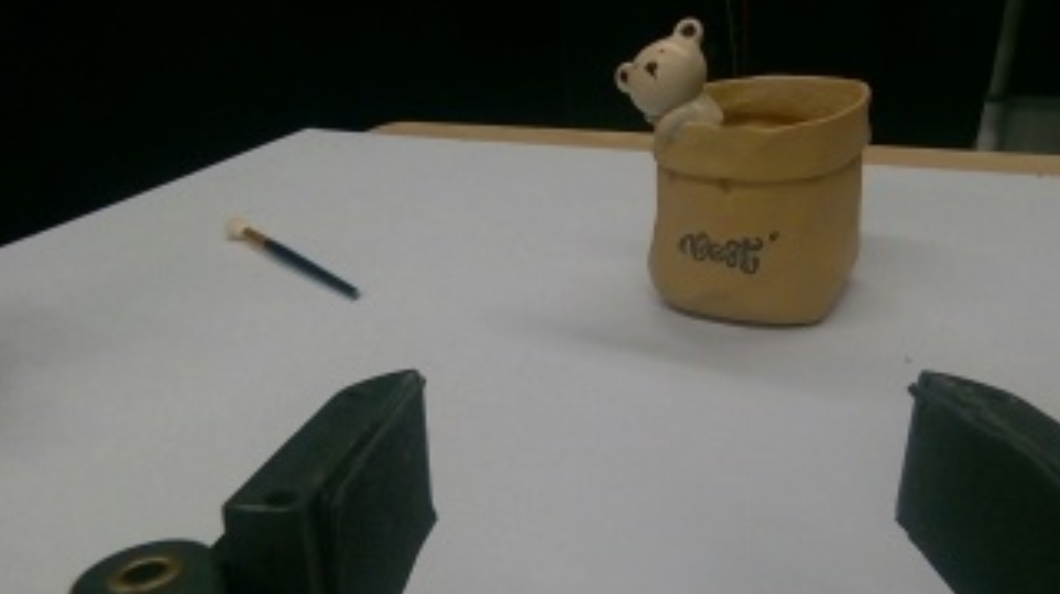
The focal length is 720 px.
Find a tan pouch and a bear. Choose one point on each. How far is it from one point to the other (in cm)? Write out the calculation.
Tan pouch: at (751, 255), depth ≈ 25.8 cm
Bear: at (658, 80), depth ≈ 24.2 cm
Gap across the image ≈ 6.6 cm
Depth gap = 25.8 - 24.2 = 1.6 cm
Distance = √(gap across the image² + depth gap²) = √(6.6² + 1.6²) = 6.8 cm
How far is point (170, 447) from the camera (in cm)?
26.6
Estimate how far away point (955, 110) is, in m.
1.560
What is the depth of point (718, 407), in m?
0.242
